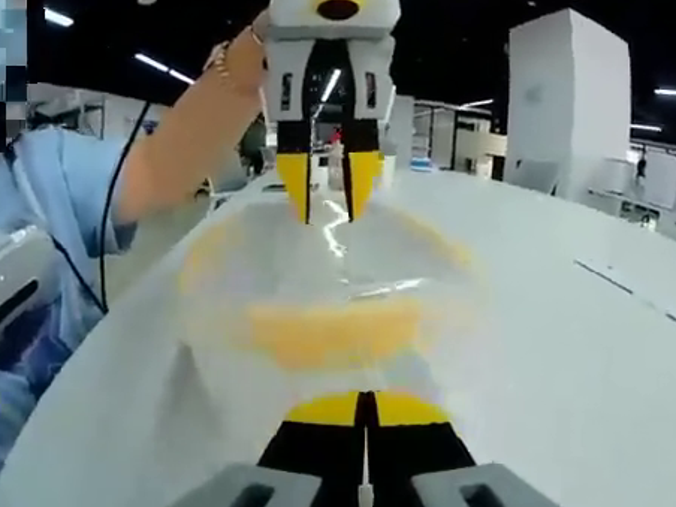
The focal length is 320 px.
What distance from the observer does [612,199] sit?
204.8cm

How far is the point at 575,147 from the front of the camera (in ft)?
7.050

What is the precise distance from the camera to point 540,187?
1561mm

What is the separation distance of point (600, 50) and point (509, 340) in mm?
3686

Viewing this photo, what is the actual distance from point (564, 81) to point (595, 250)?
2.872 m

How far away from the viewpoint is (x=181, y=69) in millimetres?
4350

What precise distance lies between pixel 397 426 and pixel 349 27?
0.691ft

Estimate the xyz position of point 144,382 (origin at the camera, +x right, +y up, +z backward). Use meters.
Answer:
(-0.126, -0.081, -0.163)

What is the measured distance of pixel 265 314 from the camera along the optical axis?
25.2 centimetres

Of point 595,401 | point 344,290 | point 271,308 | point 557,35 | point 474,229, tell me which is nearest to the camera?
point 595,401

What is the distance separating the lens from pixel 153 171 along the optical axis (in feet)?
1.010

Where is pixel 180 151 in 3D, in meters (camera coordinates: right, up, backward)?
(-0.173, 0.109, -0.300)

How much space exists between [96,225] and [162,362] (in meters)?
0.230

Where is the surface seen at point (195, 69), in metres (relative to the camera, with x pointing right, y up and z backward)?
(-2.623, 3.246, -4.515)

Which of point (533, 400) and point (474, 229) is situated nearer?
point (533, 400)

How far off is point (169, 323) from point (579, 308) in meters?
0.378

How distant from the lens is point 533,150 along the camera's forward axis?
2.709 meters

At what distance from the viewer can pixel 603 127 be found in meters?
2.103

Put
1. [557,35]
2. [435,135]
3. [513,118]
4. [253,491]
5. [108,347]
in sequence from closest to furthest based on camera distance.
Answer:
[253,491], [108,347], [557,35], [513,118], [435,135]

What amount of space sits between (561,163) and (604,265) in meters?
2.712

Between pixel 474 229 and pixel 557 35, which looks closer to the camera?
pixel 474 229

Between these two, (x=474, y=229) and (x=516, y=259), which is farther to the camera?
(x=474, y=229)

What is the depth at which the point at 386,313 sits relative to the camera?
0.257 m
